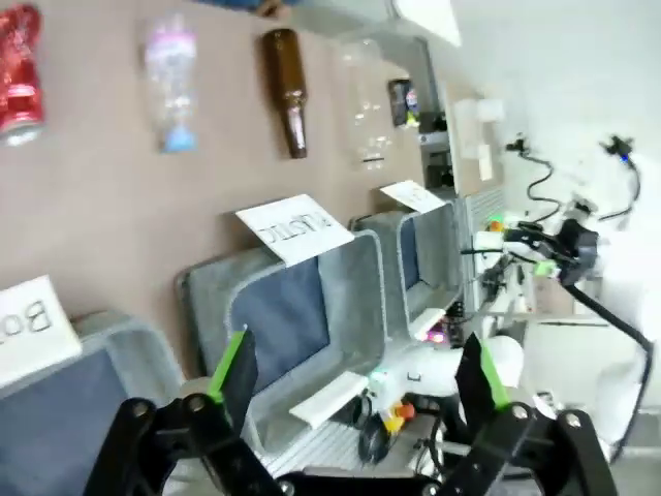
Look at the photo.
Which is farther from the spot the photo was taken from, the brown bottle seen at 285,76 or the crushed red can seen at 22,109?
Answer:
The brown bottle.
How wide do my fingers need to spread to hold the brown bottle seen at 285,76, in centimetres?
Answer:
5 cm.
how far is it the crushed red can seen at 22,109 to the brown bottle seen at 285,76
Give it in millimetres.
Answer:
350 mm.
